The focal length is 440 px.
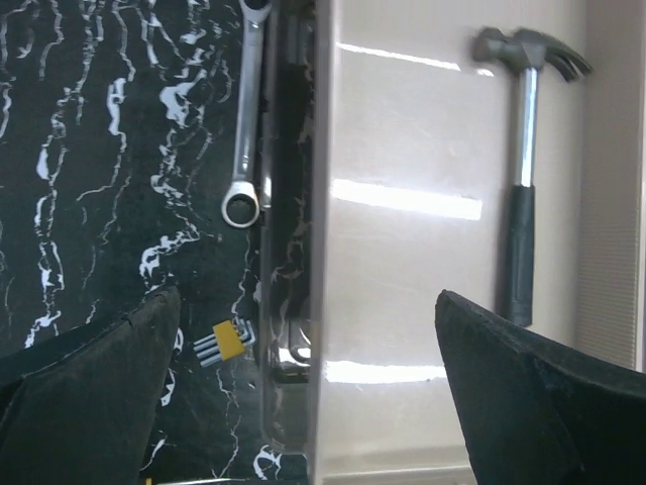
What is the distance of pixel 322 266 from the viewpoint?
0.22 m

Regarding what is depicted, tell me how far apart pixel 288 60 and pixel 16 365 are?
1.294 ft

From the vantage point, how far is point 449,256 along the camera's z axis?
0.25m

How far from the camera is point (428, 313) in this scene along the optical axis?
0.803 feet

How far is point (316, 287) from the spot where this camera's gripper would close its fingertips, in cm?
7.4

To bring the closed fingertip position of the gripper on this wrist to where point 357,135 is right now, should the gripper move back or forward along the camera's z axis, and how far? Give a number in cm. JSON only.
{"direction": "forward", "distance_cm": 8.6}

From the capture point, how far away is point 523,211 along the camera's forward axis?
0.788ft

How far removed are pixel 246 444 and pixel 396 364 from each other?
24.4 cm

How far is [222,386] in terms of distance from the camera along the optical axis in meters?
0.41

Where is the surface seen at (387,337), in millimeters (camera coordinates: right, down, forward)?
(36, 53, 243)

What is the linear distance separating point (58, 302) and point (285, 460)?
26.1 centimetres

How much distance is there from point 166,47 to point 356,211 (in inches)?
11.13

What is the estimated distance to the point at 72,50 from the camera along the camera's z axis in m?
0.38

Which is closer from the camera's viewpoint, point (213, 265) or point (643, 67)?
point (643, 67)

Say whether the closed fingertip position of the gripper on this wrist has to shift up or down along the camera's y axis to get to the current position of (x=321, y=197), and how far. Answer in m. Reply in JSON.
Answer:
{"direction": "up", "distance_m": 0.041}

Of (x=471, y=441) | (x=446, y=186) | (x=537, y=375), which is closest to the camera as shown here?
(x=537, y=375)

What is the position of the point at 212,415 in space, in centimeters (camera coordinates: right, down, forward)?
(-10.6, 16.6, 41.1)

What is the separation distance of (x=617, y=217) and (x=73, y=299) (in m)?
0.42

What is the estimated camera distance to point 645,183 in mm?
223

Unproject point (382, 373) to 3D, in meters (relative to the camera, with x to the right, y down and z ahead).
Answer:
(0.033, 0.073, 0.243)

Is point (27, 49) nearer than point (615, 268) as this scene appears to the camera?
No

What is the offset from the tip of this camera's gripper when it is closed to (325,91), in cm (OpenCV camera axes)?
(0.7, -9.6, 7.2)

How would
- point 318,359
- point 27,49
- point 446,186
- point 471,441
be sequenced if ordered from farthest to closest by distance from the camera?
point 27,49, point 446,186, point 318,359, point 471,441

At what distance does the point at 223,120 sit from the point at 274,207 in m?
0.09

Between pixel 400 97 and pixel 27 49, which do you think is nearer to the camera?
pixel 400 97

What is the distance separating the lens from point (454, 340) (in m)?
0.13

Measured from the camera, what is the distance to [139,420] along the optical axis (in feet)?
0.38
